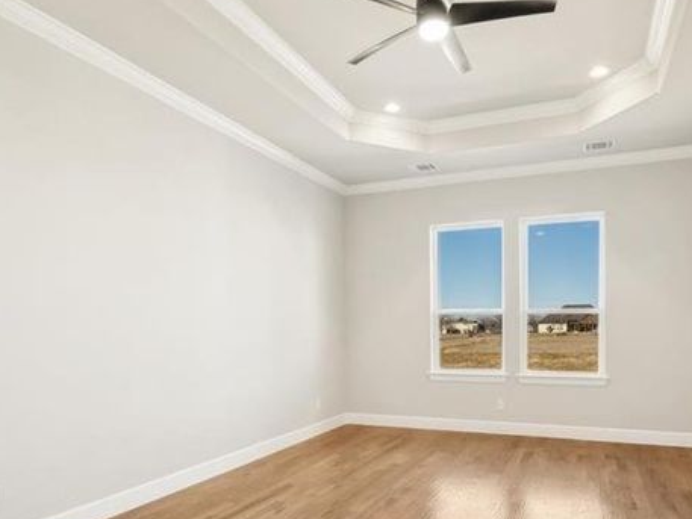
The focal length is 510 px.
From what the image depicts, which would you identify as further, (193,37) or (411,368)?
(411,368)

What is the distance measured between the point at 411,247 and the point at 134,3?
11.7ft

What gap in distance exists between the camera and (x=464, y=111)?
15.7 feet

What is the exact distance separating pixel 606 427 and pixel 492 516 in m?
2.47

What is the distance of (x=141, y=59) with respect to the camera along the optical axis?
358 cm

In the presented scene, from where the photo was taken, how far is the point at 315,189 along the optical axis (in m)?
5.78

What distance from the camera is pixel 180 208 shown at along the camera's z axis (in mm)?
4030

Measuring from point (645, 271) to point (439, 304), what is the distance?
2.18 meters

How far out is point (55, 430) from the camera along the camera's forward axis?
9.71 ft

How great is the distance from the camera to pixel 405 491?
11.1 feet

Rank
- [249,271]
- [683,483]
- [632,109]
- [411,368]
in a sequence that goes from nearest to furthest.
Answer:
1. [683,483]
2. [632,109]
3. [249,271]
4. [411,368]

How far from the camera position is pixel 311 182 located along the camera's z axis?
18.7 feet

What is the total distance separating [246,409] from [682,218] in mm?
4429

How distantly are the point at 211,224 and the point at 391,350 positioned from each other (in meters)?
2.56

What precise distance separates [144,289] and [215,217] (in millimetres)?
945

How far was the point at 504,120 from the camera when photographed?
4762mm

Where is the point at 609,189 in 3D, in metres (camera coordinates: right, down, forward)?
(2.68, -0.67, 4.97)

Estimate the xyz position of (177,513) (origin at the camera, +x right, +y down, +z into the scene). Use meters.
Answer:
(-1.06, 1.64, 3.18)

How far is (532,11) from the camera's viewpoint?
2.71 metres

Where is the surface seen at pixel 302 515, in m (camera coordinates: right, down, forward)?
(-0.26, 1.62, 3.02)

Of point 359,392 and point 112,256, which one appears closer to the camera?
point 112,256

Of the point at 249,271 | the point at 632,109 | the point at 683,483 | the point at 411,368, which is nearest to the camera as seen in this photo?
the point at 683,483
